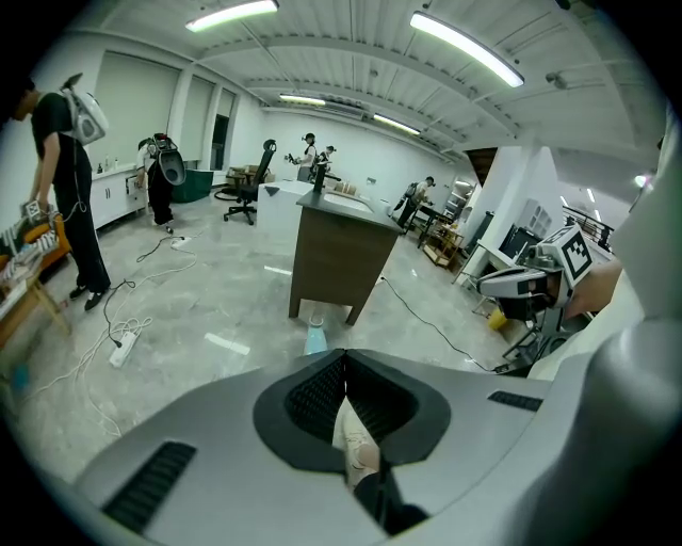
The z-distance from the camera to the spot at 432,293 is 1.83 m.
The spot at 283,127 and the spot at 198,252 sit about 4.97 m from each other.
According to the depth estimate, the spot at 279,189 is 1.69 m from the camera.
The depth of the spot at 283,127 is 3.79 m.
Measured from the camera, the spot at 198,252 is 1.24 m away.
